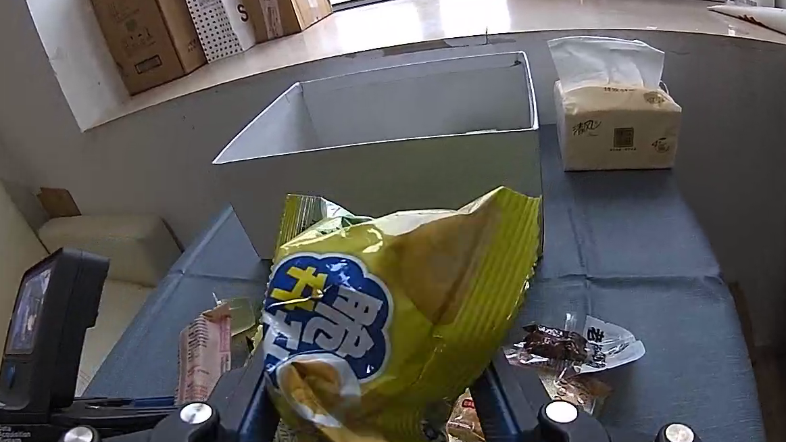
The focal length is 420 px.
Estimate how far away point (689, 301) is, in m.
0.25
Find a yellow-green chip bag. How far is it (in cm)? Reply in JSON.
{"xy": [384, 315], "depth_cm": 9.0}
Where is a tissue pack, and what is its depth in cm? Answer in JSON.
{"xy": [617, 119], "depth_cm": 36.2}
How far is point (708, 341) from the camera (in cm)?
21.9
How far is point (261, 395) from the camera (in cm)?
8.7
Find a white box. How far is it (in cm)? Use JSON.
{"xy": [369, 117], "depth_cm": 51.4}
